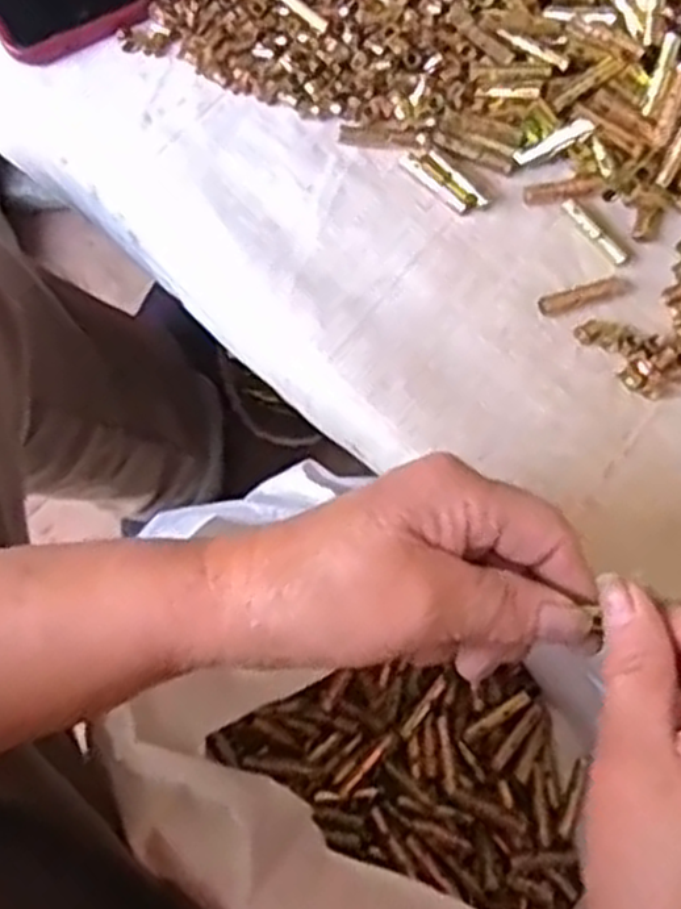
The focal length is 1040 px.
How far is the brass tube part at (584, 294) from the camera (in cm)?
49.8
